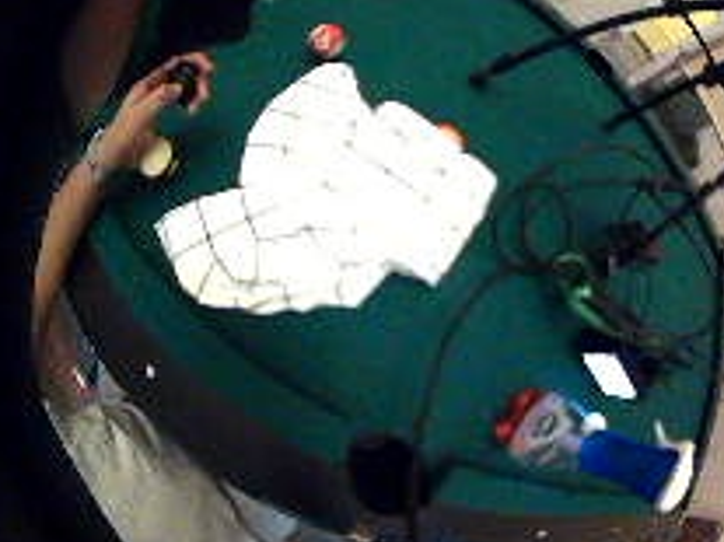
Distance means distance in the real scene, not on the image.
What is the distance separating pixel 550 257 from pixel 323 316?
1.179 feet

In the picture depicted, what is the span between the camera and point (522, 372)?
327 mm

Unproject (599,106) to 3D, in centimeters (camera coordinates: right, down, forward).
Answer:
(61.3, -45.1, 43.6)

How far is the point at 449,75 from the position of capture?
38.8cm

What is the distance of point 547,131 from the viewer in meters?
0.398

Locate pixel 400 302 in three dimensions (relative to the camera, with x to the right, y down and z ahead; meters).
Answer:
(0.046, 0.039, 0.323)

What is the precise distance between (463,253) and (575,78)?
654 mm

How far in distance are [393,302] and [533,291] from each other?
22.2cm

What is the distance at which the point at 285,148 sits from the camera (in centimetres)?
31.8

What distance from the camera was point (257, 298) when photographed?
296mm

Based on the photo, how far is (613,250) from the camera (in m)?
0.316

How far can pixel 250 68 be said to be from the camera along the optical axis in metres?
0.348

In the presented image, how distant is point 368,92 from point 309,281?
30.1 centimetres

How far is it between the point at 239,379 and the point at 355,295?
157 millimetres

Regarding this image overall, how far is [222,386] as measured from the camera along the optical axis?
0.850ft

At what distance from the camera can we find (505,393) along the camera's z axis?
1.046 feet

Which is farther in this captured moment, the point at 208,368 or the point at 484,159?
the point at 484,159

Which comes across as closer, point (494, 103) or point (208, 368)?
point (208, 368)

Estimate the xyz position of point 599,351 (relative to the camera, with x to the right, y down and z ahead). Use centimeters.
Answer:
(33.7, 12.6, 27.6)

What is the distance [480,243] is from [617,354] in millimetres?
259
